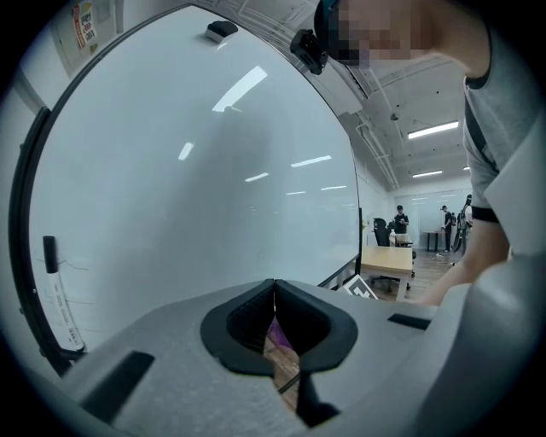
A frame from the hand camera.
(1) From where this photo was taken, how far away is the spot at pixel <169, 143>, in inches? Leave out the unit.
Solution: 5.1
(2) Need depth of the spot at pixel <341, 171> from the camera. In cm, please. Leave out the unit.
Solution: 55.5
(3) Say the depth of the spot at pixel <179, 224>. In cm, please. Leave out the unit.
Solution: 14.0
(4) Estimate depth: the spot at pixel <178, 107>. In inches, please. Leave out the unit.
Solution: 5.1
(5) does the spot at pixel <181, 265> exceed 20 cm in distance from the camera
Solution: no
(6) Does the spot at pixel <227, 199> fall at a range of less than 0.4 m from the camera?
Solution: yes
